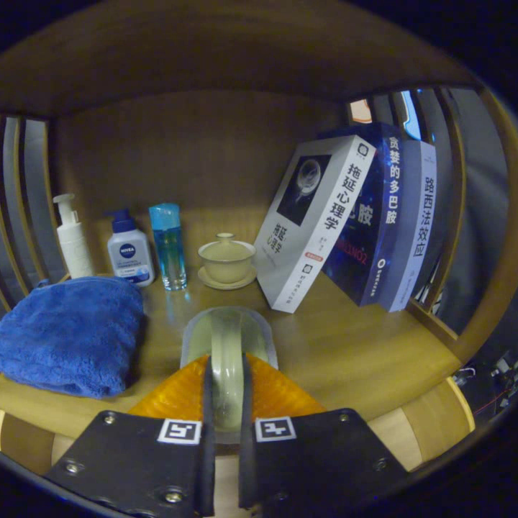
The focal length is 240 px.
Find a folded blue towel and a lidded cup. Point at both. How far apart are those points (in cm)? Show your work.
Folded blue towel: at (68, 334), depth ~ 16.7 cm
Lidded cup: at (226, 260), depth ~ 30.9 cm
Offset in the image plane ~ 16.1 cm
Depth offset = 30.9 - 16.7 = 14.2 cm
Total distance = sqrt(offset in the image plane**2 + depth offset**2) = sqrt(16.1**2 + 14.2**2) = 21.5 cm
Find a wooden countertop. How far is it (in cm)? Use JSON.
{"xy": [366, 352], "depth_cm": 20.5}
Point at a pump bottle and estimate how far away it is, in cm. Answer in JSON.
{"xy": [73, 237], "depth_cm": 30.2}
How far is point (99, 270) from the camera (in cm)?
40.8
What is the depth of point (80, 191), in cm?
33.4
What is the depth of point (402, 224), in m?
0.22
